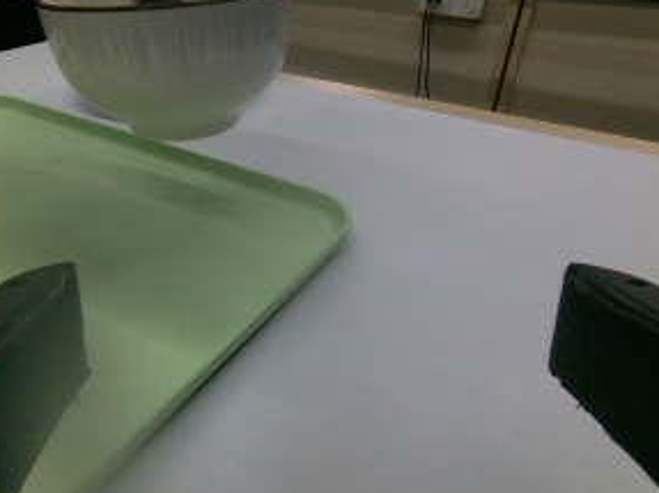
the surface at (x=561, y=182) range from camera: 36 centimetres
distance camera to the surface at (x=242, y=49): 20 centimetres
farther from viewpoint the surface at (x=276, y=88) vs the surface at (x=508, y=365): the surface at (x=276, y=88)
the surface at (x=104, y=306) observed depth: 22 centimetres
